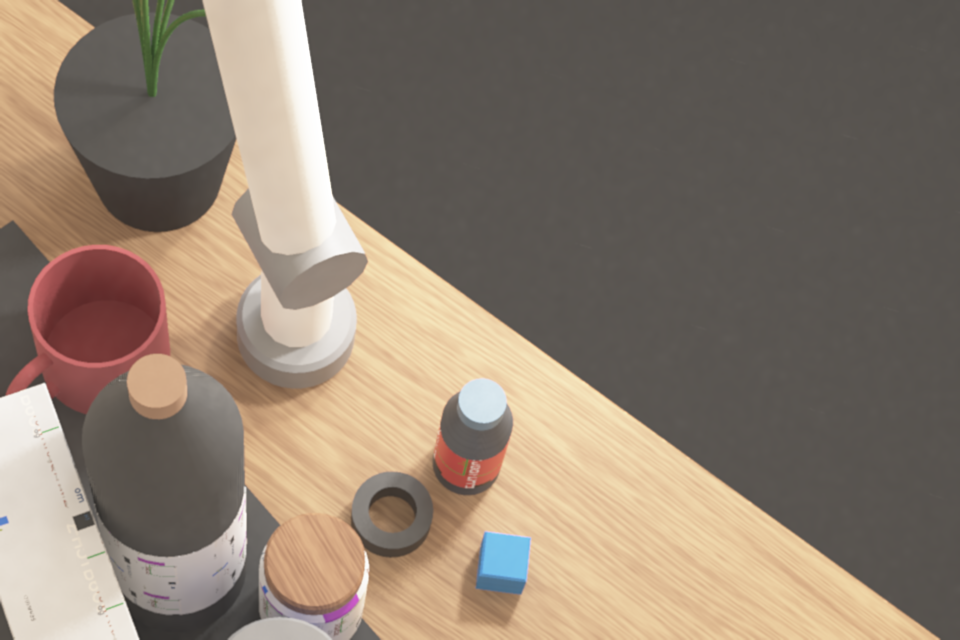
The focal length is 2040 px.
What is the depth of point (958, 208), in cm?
247.5
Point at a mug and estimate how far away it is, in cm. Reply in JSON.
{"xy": [93, 322], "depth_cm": 139.0}
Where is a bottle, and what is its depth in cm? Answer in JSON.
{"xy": [169, 491], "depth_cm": 109.2}
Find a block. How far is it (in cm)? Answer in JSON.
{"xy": [503, 563], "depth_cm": 132.1}
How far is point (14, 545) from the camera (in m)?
1.119
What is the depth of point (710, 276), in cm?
240.3
